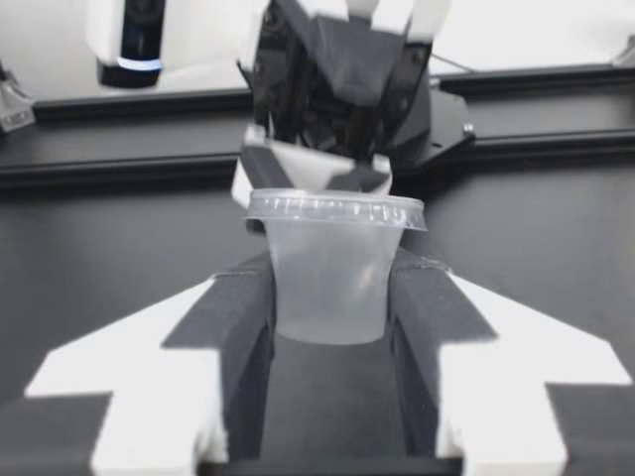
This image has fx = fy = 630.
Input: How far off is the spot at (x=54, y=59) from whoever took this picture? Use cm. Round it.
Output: ~82cm
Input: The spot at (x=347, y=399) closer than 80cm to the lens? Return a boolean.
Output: true
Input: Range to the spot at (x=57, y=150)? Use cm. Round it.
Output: ~67cm
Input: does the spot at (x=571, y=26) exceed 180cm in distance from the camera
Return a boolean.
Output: false
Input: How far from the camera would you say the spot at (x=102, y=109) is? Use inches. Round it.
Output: ~29in
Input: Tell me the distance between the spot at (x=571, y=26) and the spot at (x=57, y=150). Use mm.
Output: ~623mm
